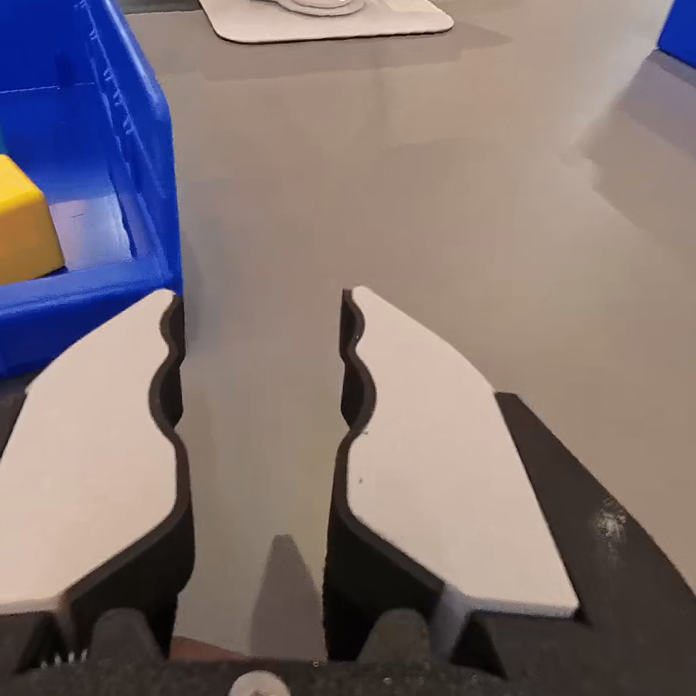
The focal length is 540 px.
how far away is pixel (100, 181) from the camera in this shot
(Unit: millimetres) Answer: 286
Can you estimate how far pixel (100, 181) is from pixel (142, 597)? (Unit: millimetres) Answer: 278
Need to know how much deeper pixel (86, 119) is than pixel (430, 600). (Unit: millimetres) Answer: 260
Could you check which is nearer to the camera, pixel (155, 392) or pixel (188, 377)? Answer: pixel (155, 392)
